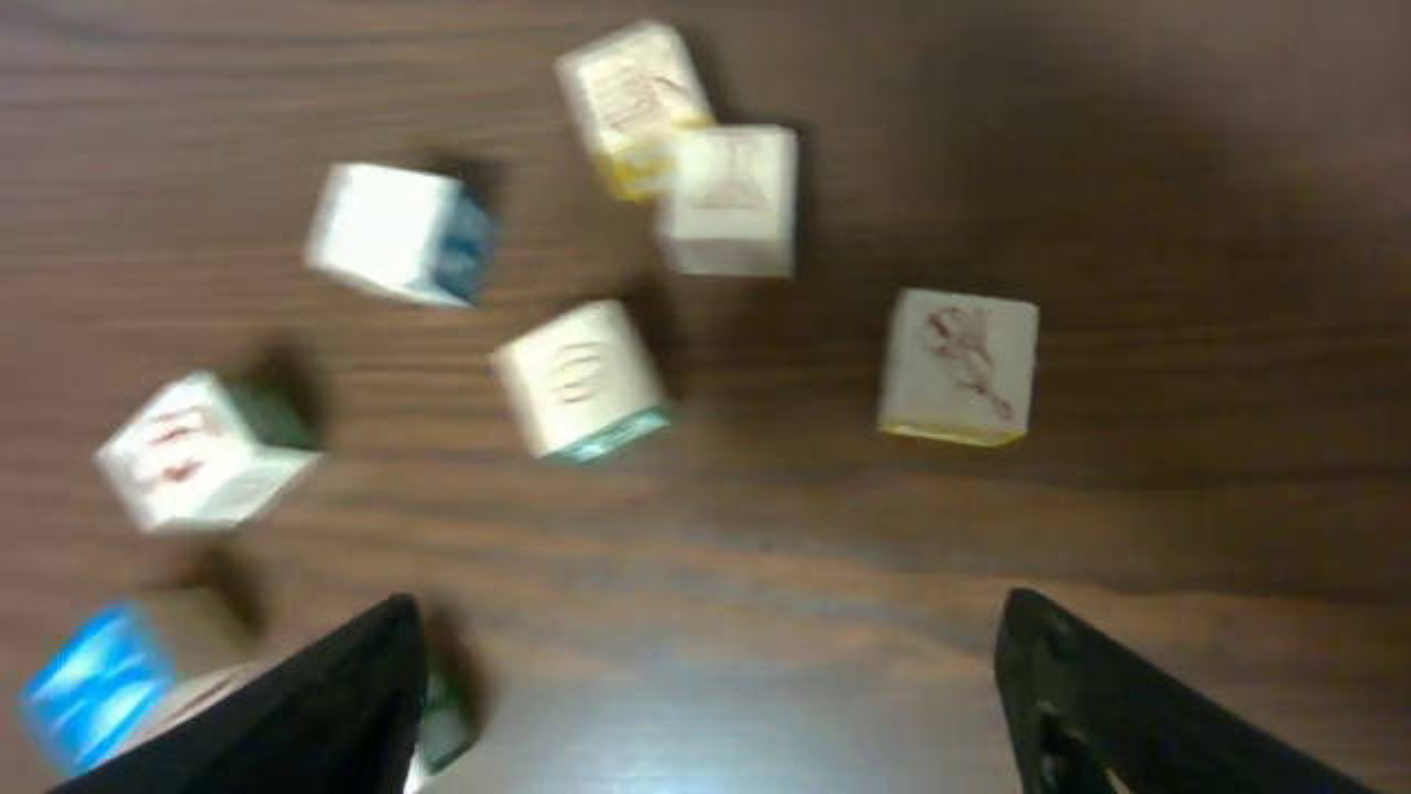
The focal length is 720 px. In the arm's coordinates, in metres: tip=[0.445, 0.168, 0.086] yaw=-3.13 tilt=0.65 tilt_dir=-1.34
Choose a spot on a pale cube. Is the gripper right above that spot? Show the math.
Pale cube: pixel (576, 367)
Where the gripper would land: (758, 599)
Offset right in the picture ≈ -0.041 m
Offset up in the picture ≈ 0.055 m
Picture right, in the arm's axes = (cos(yaw), sin(yaw)) = (cos(-3.13), sin(-3.13)) = (-1.000, -0.012)
Picture up, in the arm's axes = (-sin(yaw), cos(yaw)) = (0.012, -1.000)
Move = offset right * picture right + offset up * picture up = -0.041 * (-1.000, -0.012) + 0.055 * (0.012, -1.000) = (0.042, -0.055) m
New position = tip + move = (0.445, 0.168) + (0.042, -0.055) = (0.487, 0.113) m
Distance to move = sqrt(0.042^2 + (-0.055)^2) = 0.069 m
Lined up (within 0.02 m)? 0.069 >= 0.02, so no
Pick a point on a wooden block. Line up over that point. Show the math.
Wooden block: pixel (728, 206)
Where the gripper would land: (758, 599)
Offset right in the picture ≈ -0.004 m
Offset up in the picture ≈ 0.095 m
Picture right, in the arm's axes = (cos(yaw), sin(yaw)) = (cos(-3.13), sin(-3.13)) = (-1.000, -0.012)
Picture up, in the arm's axes = (-sin(yaw), cos(yaw)) = (0.012, -1.000)
Move = offset right * picture right + offset up * picture up = -0.004 * (-1.000, -0.012) + 0.095 * (0.012, -1.000) = (0.005, -0.095) m
New position = tip + move = (0.445, 0.168) + (0.005, -0.095) = (0.450, 0.073) m
Distance to move = sqrt(0.005^2 + (-0.095)^2) = 0.095 m
Lined up before moving (within 0.02 m)? 0.095 >= 0.02, so no
